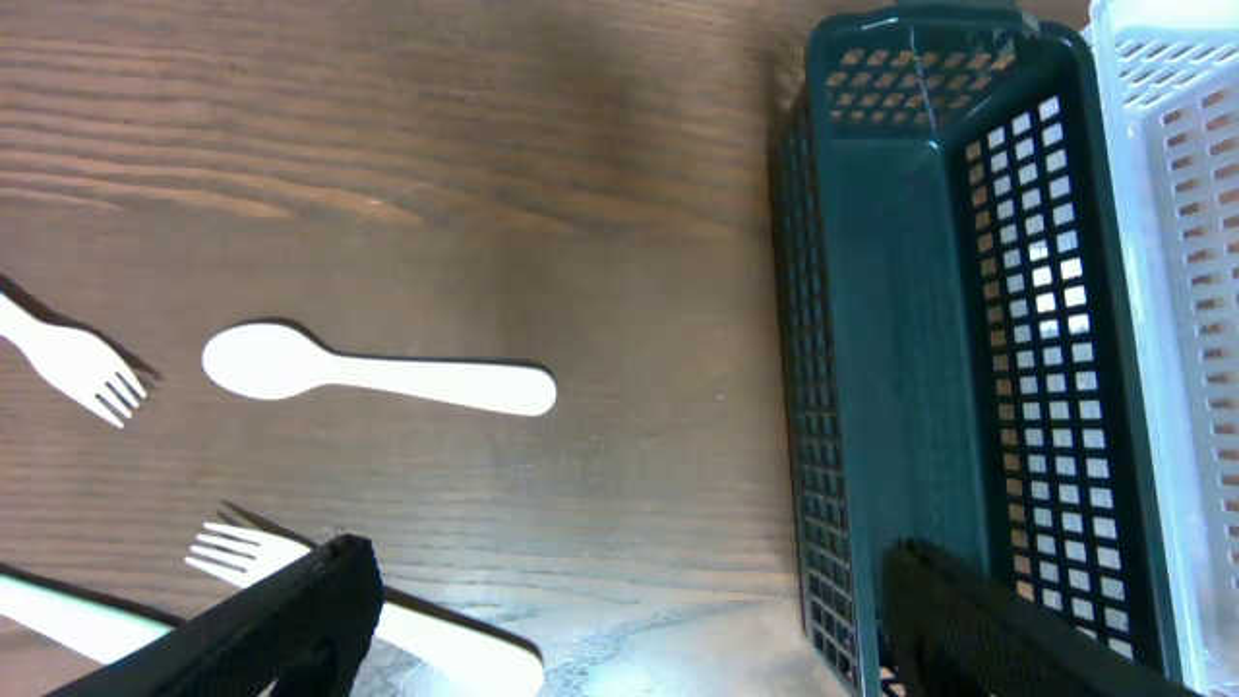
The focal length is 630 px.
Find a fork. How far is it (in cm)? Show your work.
Pixel: (80, 368)
Edges: (49, 380), (83, 331)
Size in the image = sqrt((83 - 49)^2 + (380 - 331)^2) = 60 px
Actual size: about 2.6 cm
Depth = focal length * actual size / size in the image = 630 * 2.6 / 60 = 27.3 cm
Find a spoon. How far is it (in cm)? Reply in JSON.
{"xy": [378, 374], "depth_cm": 29.4}
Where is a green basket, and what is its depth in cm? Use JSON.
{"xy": [833, 388], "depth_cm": 23.6}
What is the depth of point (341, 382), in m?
0.29
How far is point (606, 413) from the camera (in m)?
0.31
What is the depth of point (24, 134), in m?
0.29
